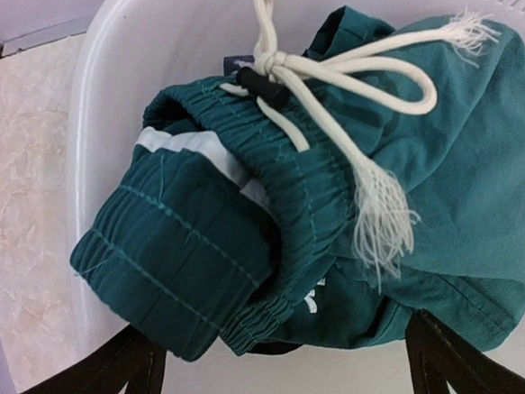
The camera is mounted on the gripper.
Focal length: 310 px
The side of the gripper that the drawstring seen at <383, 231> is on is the right.
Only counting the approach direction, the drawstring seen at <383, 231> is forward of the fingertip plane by 1 inch.
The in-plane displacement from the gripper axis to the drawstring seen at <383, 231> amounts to 0.034 m right and 0.024 m up.
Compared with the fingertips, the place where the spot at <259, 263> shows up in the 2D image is higher.
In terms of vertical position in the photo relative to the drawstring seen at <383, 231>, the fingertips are further down.
